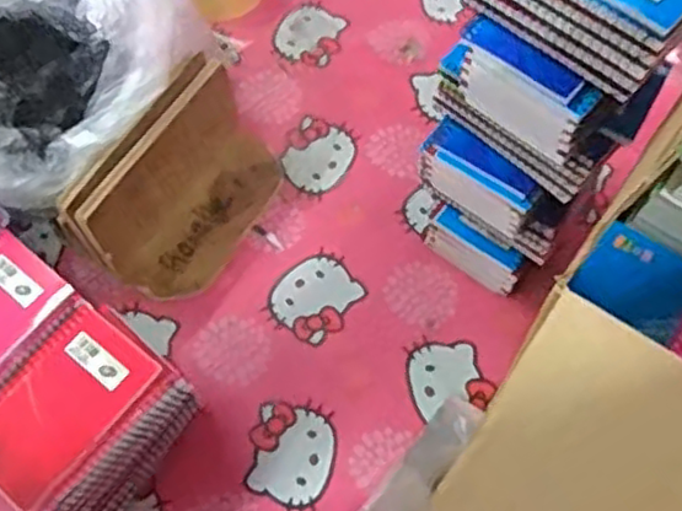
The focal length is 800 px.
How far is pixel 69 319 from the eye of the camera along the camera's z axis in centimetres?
61.2

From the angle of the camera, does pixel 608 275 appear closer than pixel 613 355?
No

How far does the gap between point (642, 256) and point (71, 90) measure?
506mm

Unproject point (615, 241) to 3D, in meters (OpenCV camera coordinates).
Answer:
(0.215, -0.012, 0.629)

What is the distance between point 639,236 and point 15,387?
485 millimetres

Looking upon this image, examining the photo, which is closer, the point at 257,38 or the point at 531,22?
the point at 531,22

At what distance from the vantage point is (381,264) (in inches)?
29.64

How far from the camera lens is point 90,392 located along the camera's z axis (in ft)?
1.948

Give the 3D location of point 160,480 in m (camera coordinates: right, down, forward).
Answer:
(-0.151, 0.187, 0.678)

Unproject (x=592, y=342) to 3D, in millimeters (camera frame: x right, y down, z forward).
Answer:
(128, 44, 411)

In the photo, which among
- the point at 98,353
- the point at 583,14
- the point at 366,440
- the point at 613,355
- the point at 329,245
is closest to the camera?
the point at 613,355

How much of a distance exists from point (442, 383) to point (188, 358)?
0.225 m

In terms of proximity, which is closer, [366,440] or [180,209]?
[366,440]

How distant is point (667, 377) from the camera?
1.302 feet

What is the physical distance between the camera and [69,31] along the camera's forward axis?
72.4 cm

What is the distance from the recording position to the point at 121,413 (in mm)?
585

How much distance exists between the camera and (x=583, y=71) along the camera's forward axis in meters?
0.487

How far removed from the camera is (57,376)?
23.45 inches

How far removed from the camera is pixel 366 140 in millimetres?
809

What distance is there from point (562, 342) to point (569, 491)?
2.88 inches

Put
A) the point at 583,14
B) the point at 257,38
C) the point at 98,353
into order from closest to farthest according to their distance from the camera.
the point at 583,14
the point at 98,353
the point at 257,38

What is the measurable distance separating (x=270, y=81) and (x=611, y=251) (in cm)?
39.7

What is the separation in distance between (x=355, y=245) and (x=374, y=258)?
0.022 meters
